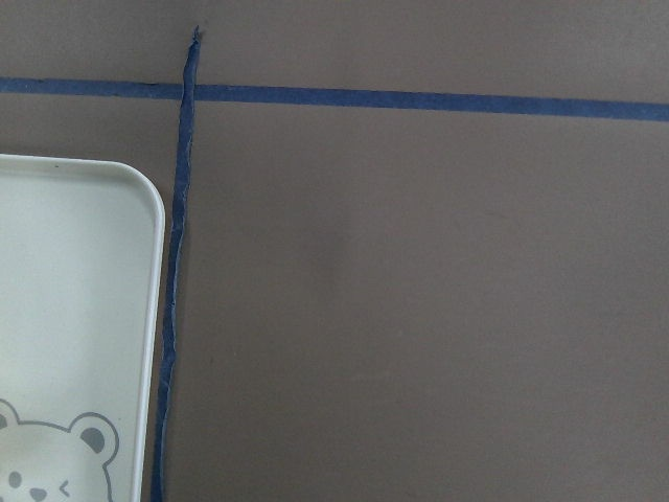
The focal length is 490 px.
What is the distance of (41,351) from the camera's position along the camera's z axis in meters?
0.307

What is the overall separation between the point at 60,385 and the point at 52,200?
0.384 ft

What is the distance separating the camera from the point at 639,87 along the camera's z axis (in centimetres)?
27.1

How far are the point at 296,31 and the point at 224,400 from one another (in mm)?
227

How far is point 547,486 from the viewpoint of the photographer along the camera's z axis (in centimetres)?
27.6

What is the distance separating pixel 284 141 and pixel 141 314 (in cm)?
13.8

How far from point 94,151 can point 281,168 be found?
0.121 m

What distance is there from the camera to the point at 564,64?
0.275 metres

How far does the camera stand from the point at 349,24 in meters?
0.289

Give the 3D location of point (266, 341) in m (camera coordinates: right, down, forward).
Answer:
(-0.042, 0.053, 0.294)

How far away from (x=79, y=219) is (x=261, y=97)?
0.450 feet

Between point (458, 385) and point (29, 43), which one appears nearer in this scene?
point (458, 385)

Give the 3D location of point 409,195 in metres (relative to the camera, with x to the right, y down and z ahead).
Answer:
(0.044, -0.034, 0.285)

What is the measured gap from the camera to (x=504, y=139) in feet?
0.916

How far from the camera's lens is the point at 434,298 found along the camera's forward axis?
284mm

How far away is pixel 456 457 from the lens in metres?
0.282

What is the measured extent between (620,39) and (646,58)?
1.8 centimetres

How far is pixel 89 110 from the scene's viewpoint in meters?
0.307

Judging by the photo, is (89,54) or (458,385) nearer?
(458,385)

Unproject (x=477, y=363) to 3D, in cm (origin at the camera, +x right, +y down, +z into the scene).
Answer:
(8.2, 6.3, 28.1)
